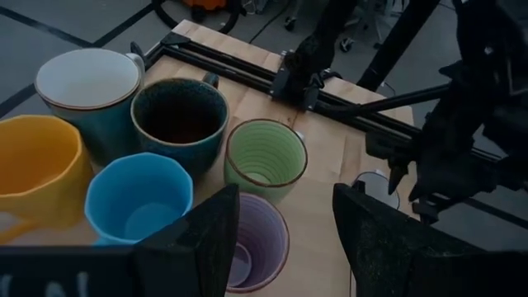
From the viewpoint of someone looking back toward the camera, is the orange mug seen at <46, 172> right of the pale lavender ceramic mug seen at <262, 239>?
[A] no [B] yes
B
If the gripper ignored the item closer to the image's bottom edge, which of the orange mug seen at <46, 172> or the pale lavender ceramic mug seen at <262, 239> would it pick?
[A] the orange mug [B] the pale lavender ceramic mug
A
Which side of the photo, bottom or top, should a crop start from so that the light green mug seen at <266, 155> disappears before the pale lavender ceramic mug seen at <262, 239>?
[A] top [B] bottom
A
Of the orange mug seen at <46, 172> or the light green mug seen at <266, 155>, which one would someone be wrong to call the one on the left in this photo?
[A] the light green mug [B] the orange mug
A
